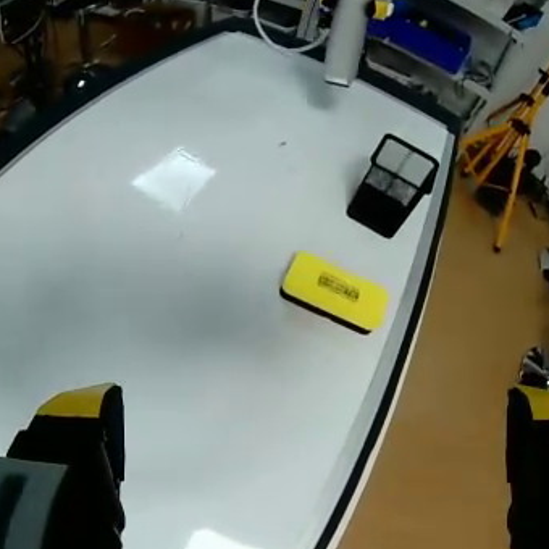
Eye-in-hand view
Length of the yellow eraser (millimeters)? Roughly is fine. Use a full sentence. The longest visible dimension of the yellow eraser is 108 millimeters.
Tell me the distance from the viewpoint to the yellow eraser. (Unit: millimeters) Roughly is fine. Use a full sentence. The camera sees the yellow eraser at a depth of 348 millimeters.
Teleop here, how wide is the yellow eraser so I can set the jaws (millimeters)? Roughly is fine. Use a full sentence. From the image, the width of the yellow eraser is estimated at 52 millimeters.
